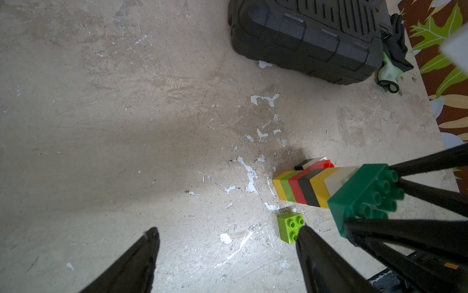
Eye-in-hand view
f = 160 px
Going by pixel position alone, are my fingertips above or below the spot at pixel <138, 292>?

Above.

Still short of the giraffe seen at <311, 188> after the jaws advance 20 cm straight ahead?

No.

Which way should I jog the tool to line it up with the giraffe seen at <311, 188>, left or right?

Right.

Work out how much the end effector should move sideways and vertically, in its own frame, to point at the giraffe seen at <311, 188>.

Right by 9.0 cm, down by 3.9 cm.

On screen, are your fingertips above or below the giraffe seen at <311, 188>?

Below.

